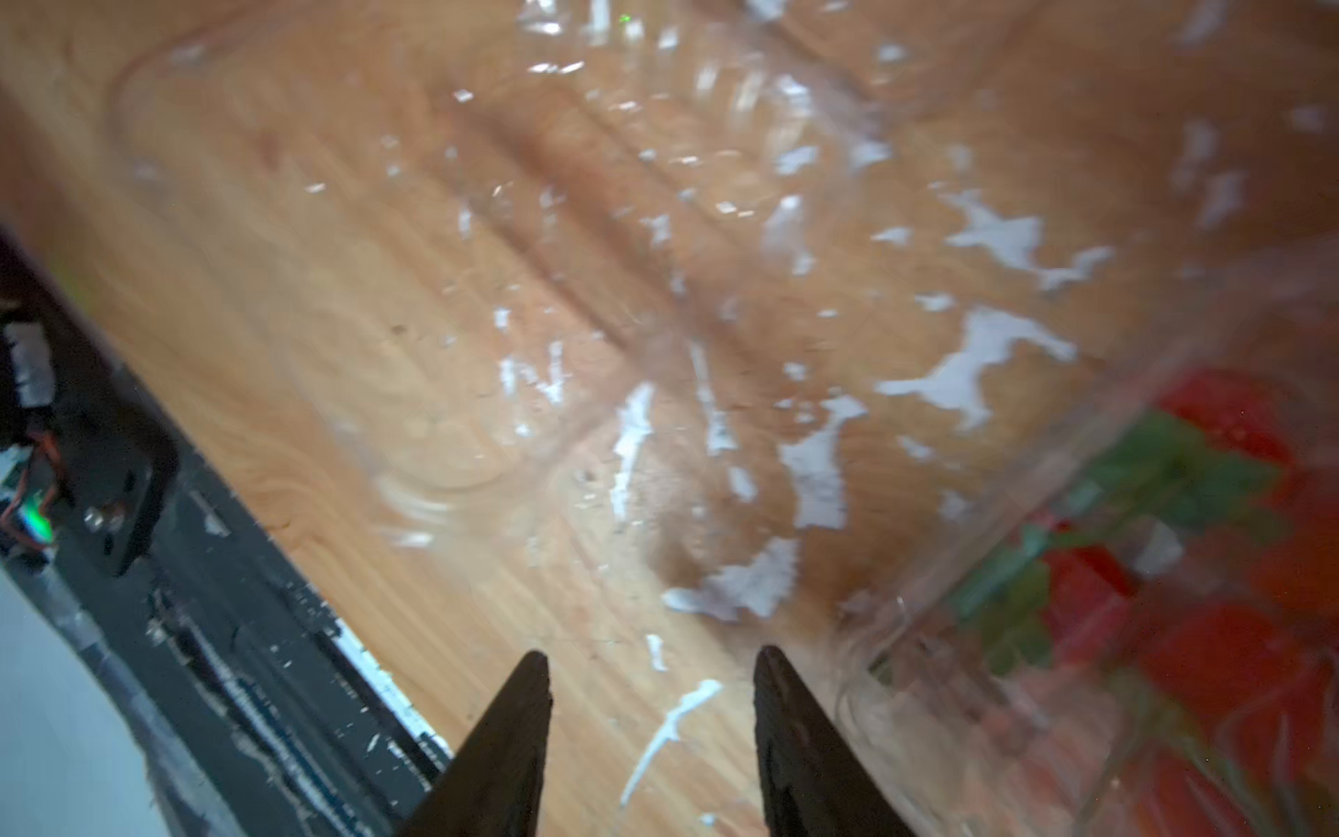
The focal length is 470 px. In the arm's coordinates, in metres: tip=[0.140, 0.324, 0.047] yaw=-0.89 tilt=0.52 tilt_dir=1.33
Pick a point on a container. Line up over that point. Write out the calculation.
Container: at (1090, 664)
Where the gripper would land: (700, 606)
Gap right in the image ~ 0.084 m
Gap up in the image ~ 0.001 m
Image right, in the arm's axes = (cos(yaw), sin(yaw)) = (cos(-0.89), sin(-0.89)) = (0.629, -0.777)
Image up, in the arm's axes = (-sin(yaw), cos(yaw)) = (0.777, 0.629)
Move = gap right * image right + gap up * image up = 0.084 * (0.629, -0.777) + 0.001 * (0.777, 0.629) = (0.054, -0.065) m
Target = tip + move = (0.140, 0.324) + (0.054, -0.065) = (0.194, 0.259) m
Length of the move = sqrt(0.054**2 + (-0.065)**2) = 0.085 m
Lined up before moving (within 0.02 m)? 0.085 >= 0.02, so no
